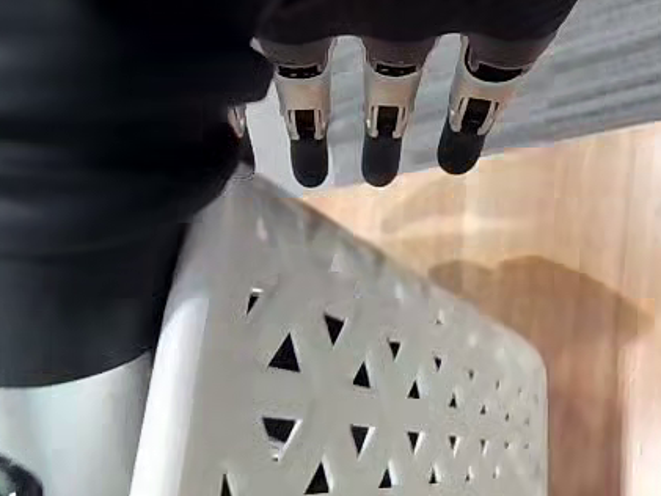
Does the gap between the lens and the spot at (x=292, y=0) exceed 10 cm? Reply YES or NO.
NO

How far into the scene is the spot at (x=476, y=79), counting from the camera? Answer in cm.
around 13.1 cm

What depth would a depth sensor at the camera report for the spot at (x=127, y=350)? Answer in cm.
around 5.3 cm

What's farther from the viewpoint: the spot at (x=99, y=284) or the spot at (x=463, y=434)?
the spot at (x=463, y=434)

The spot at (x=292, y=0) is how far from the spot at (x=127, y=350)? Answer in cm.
around 4.8 cm

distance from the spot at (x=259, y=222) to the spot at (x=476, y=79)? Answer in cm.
around 9.2 cm

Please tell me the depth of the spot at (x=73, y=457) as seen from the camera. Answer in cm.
around 5.2 cm

